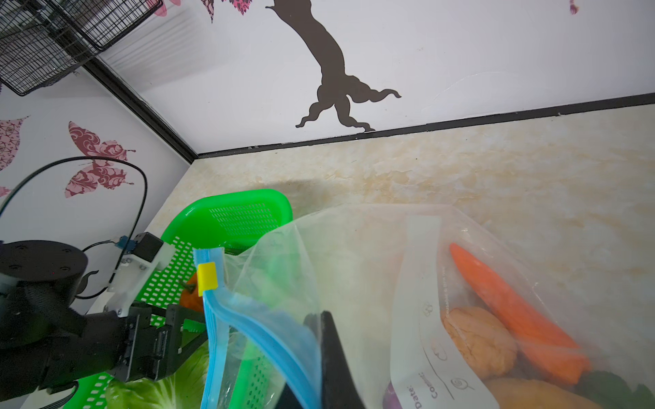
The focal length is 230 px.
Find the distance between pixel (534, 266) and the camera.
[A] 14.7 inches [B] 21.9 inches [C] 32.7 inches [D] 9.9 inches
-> [D] 9.9 inches
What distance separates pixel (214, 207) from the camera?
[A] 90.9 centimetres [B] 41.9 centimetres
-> [B] 41.9 centimetres
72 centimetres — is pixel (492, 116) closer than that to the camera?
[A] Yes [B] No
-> [A] Yes
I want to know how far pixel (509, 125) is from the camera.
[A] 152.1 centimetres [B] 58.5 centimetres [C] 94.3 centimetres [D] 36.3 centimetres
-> [D] 36.3 centimetres
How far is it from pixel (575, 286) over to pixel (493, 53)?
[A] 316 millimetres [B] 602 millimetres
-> [A] 316 millimetres
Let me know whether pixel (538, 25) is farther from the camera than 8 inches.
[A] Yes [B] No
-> [A] Yes
